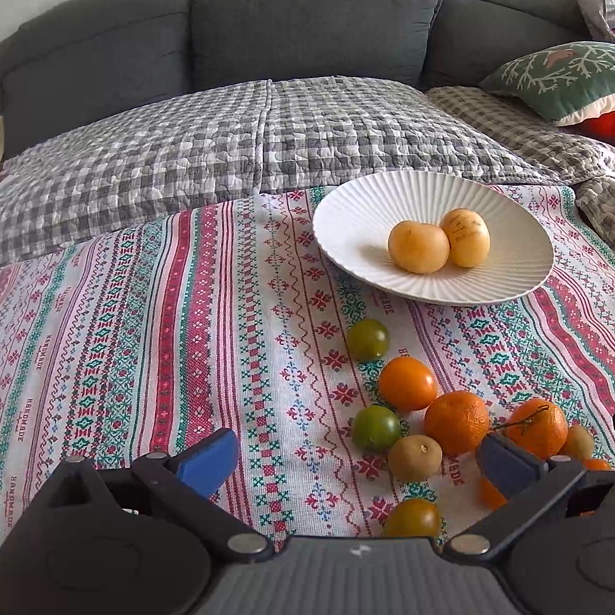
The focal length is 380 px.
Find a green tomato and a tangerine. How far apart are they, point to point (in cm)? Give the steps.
Green tomato: at (375, 426), depth ≈ 20.6 cm
Tangerine: at (456, 419), depth ≈ 20.0 cm
Offset in the image plane ≈ 4.5 cm
Depth offset = 20.6 - 20.0 = 0.6 cm
Straight-line distance = √(offset in the image plane² + depth offset²) = √(4.5² + 0.6²) = 4.5 cm
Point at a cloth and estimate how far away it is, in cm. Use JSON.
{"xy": [118, 346], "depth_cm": 26.0}
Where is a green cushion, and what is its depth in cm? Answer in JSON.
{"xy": [572, 82], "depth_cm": 42.7}
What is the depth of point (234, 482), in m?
0.195
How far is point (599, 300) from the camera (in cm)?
30.7
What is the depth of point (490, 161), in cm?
41.6
